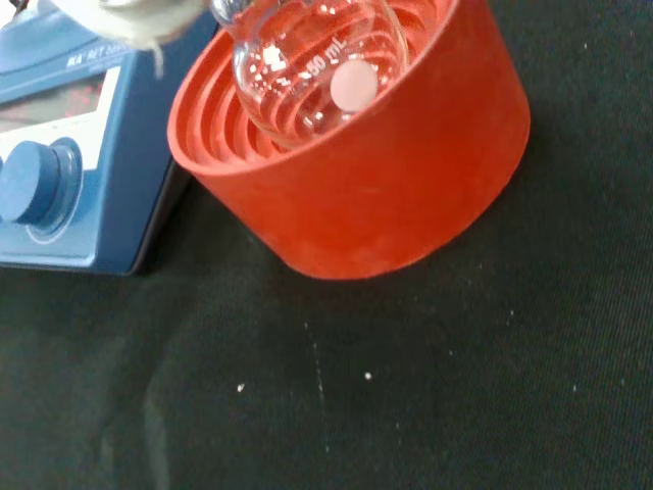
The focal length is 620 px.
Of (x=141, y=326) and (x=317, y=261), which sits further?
(x=141, y=326)

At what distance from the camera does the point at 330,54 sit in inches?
6.23

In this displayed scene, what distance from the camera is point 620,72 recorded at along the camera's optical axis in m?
0.171

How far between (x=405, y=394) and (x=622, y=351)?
48 mm

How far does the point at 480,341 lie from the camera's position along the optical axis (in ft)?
0.480

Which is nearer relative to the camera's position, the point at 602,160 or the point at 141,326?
the point at 602,160

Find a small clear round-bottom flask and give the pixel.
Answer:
(311, 71)

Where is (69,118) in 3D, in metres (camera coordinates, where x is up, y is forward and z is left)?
(0.048, 0.239, 0.099)

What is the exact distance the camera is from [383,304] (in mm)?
167

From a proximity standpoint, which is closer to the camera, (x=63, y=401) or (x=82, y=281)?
(x=63, y=401)

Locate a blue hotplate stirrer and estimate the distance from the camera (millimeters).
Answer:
(61, 153), 229 millimeters

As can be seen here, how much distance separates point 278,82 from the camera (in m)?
0.163

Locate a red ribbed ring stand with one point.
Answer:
[378,174]

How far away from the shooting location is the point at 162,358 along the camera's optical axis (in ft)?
0.664

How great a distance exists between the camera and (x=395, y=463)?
140 mm

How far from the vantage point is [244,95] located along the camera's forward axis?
168mm

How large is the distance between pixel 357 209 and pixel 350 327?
34 millimetres

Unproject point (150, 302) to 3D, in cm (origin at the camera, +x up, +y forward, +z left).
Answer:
(-2.0, 22.3, 6.4)

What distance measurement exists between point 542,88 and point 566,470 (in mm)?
109

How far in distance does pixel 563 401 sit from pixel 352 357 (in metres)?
0.054
